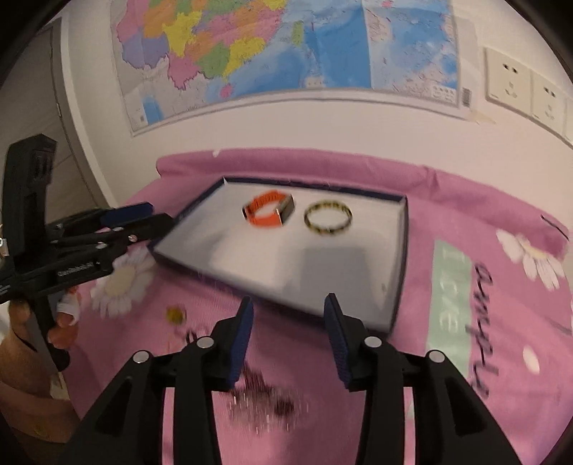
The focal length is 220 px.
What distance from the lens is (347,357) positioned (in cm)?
7.1

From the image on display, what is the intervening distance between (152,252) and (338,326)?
0.869 ft

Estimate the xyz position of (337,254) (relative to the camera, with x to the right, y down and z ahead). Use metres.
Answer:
(0.056, 0.007, 0.238)

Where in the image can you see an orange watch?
(269, 211)

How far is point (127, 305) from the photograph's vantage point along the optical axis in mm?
224

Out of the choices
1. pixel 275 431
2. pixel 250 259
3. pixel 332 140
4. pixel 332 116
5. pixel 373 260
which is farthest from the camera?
pixel 332 140

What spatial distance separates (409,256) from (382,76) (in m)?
0.256

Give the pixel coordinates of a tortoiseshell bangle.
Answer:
(328, 217)

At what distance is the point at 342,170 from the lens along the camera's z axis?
34.1 centimetres

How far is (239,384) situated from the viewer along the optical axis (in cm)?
15.3

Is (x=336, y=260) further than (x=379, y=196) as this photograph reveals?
No

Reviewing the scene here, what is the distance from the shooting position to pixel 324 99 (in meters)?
0.292

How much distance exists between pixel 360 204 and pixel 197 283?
0.230 metres

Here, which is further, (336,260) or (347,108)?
(347,108)

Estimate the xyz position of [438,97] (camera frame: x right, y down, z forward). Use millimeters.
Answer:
(214, -214, 199)

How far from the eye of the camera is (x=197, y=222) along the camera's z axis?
0.315 m

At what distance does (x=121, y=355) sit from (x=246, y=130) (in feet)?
1.435

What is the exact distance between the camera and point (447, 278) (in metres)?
0.186

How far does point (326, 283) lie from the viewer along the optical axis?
0.703ft
